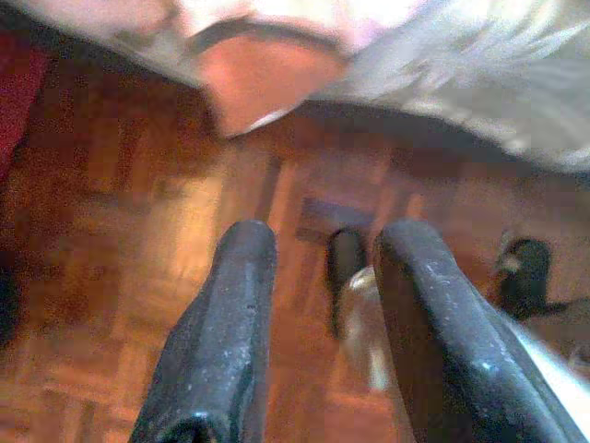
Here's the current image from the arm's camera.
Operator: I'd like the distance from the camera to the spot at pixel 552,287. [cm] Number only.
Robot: 63.5
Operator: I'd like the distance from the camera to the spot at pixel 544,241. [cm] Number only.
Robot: 63.3
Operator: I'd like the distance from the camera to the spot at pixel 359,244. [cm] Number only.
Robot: 64.0
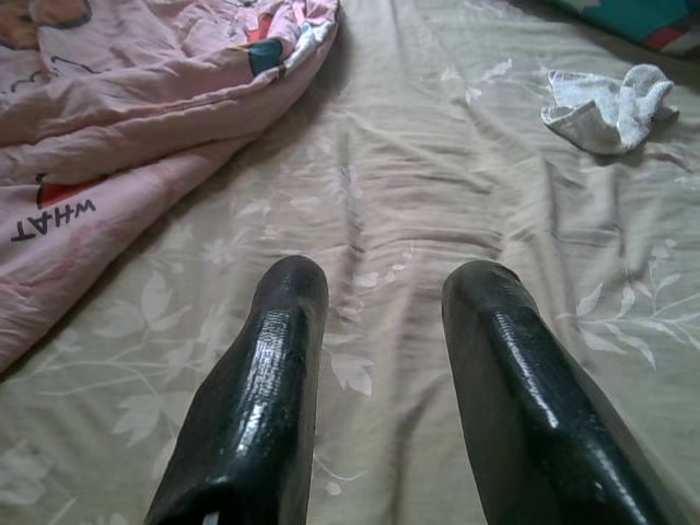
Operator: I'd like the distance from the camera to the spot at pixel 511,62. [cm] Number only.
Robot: 64.8
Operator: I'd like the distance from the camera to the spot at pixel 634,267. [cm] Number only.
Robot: 44.1
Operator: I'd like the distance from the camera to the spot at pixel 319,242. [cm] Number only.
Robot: 43.8
